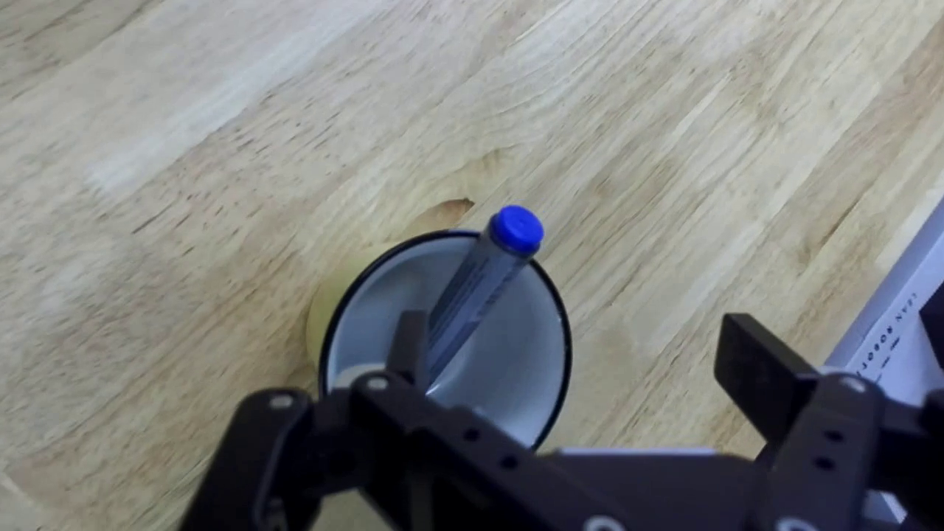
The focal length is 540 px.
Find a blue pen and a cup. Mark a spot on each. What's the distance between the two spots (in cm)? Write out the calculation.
Blue pen: at (506, 245), depth ~ 18.6 cm
Cup: at (506, 377), depth ~ 23.5 cm
Gap across the image ~ 5.5 cm
Depth gap = 23.5 - 18.6 = 4.9 cm
Straight-line distance = sqrt(gap across the image**2 + depth gap**2) = sqrt(5.5**2 + 4.9**2) = 7.4 cm
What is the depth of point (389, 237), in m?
0.268
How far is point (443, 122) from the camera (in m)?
0.276
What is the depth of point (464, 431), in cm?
9.2
